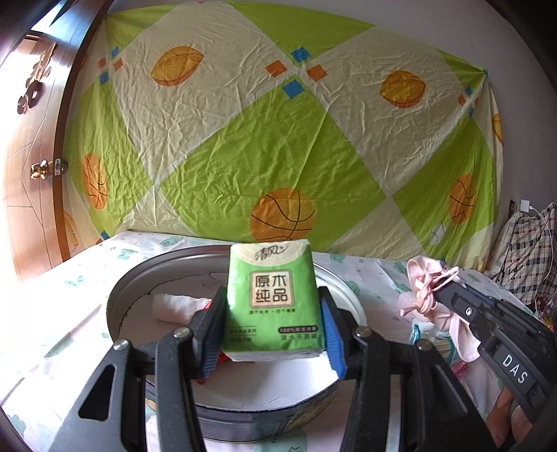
[INFO] depth at the round metal tin at <146, 278>: 244 mm.
[INFO] the pale pink garment at <428, 289> compared to the rolled white cloth at <178, 307>, nearer: The pale pink garment.
[INFO] nearest pick (the spot at pixel <285, 390>, the green tissue pack at <273, 298>): The green tissue pack at <273, 298>.
[INFO] depth margin the spot at pixel <346, 405> over the spot at pixel <375, 343>: 76 mm.
[INFO] Euclidean the green tissue pack at <273, 298>–the pale pink garment at <428, 289>: 115 mm.
[INFO] the spot at pixel <375, 343> → the rolled white cloth at <178, 307> length: 210 mm.
